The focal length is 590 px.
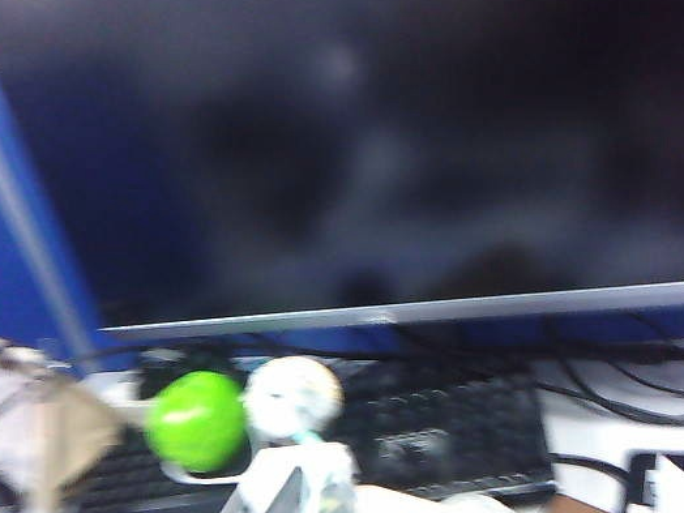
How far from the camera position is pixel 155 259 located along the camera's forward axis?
22.25 inches

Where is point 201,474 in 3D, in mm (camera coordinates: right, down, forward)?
(-122, 190, 532)

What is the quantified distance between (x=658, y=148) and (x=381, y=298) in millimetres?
233

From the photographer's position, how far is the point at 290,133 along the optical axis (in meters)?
0.458

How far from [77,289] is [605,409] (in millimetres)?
687

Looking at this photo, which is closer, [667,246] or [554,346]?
[667,246]

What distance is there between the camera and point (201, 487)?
522 millimetres

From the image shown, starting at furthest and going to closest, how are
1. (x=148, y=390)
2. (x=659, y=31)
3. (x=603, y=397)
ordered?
(x=148, y=390) → (x=603, y=397) → (x=659, y=31)

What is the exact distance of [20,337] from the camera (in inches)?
31.67

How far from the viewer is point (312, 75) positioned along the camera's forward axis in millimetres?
431

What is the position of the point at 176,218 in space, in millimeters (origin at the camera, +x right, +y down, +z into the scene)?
(-147, -34, 536)

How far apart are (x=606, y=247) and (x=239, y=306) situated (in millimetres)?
319

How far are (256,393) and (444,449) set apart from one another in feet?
0.535

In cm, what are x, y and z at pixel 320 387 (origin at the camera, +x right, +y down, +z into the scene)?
(-1.9, 11.3, 52.1)

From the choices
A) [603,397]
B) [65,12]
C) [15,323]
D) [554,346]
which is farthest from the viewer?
[15,323]

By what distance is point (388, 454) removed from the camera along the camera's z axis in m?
0.489

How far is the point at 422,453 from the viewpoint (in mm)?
480

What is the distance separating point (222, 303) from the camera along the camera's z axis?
1.838ft

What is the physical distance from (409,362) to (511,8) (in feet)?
1.123

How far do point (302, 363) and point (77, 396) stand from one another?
24.0cm

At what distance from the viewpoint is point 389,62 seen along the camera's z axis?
408 millimetres

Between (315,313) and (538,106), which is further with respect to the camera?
(315,313)

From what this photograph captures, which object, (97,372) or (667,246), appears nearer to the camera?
(667,246)
